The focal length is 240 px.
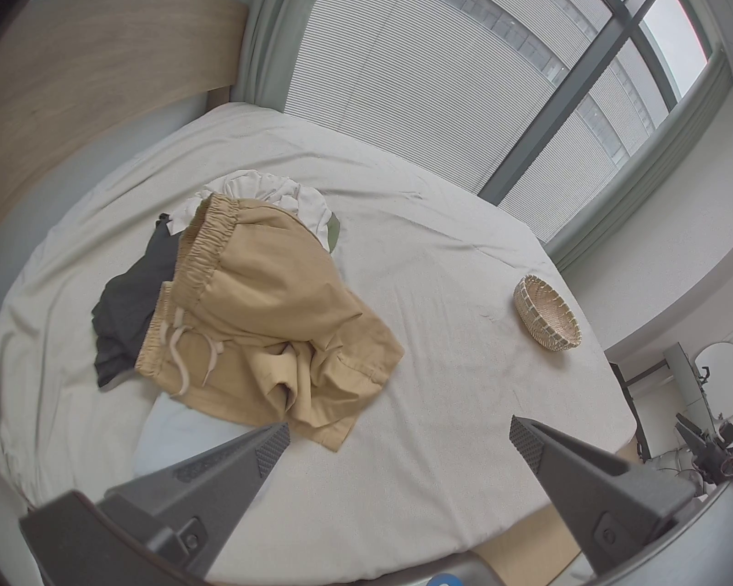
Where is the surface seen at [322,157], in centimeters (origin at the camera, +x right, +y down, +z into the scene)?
(-16.1, -47.5, 77.1)

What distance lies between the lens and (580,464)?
1.54 inches

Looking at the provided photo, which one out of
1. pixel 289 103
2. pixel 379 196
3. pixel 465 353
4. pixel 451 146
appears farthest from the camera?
pixel 451 146

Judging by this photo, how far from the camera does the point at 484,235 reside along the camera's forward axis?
89.9cm

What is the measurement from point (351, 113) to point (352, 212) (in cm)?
86.9

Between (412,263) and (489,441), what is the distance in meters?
0.426

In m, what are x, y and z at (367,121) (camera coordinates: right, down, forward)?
(-0.016, -0.922, 1.112)

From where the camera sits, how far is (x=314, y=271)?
10.07 inches

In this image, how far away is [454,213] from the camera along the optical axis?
0.906m

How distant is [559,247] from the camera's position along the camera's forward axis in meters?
1.463

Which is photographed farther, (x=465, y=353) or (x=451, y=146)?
(x=451, y=146)

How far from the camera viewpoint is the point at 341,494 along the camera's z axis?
233 mm

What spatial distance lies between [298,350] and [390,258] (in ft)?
1.126

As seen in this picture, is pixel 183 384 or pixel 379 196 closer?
pixel 183 384

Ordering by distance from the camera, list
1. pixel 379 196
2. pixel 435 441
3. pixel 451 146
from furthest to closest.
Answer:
pixel 451 146 > pixel 379 196 > pixel 435 441

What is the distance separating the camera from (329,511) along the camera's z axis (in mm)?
216

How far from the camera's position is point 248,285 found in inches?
8.53

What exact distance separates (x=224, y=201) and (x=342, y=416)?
0.952 feet

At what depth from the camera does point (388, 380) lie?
0.359 m

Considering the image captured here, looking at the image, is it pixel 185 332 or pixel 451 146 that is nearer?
pixel 185 332

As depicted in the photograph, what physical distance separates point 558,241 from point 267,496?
212.4 cm

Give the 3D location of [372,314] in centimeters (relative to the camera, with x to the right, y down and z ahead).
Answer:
(0.9, 3.5, 38.5)

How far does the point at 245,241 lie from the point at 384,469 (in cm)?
32.3
